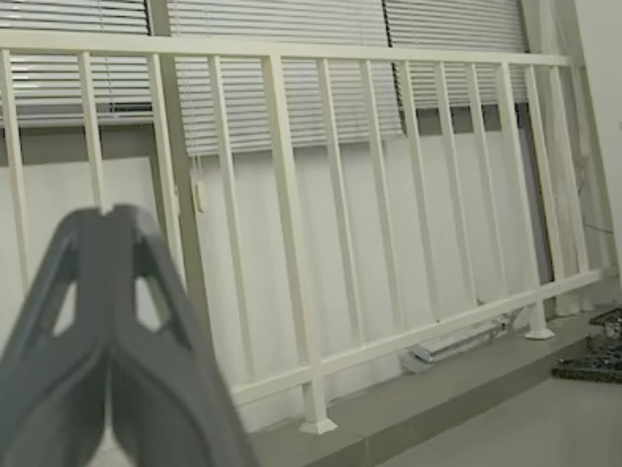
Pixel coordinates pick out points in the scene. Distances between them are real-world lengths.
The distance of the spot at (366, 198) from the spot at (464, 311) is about 0.47 m.
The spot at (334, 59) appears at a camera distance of 1.81 m.
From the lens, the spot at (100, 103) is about 1.41 m away.
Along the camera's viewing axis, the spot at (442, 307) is 2.18 m out.
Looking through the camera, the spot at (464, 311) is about 2.25 m away.
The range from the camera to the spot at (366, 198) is 1.97 m.
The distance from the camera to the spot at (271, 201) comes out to 1.76 m.
